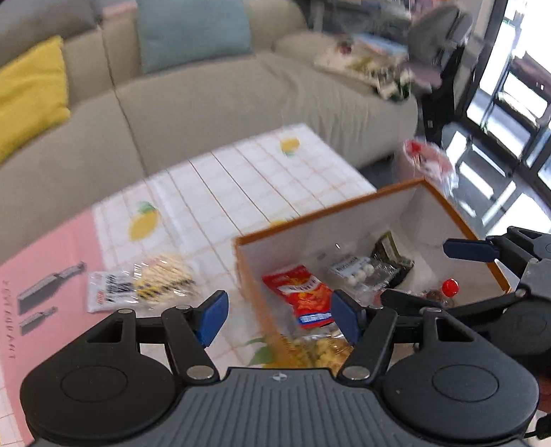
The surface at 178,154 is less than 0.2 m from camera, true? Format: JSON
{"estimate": false}

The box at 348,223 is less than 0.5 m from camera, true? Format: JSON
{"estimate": true}

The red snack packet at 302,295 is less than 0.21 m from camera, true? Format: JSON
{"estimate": false}

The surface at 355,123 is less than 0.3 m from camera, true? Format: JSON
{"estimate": false}

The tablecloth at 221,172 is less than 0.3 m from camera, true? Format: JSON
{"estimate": false}

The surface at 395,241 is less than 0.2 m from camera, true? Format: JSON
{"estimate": false}

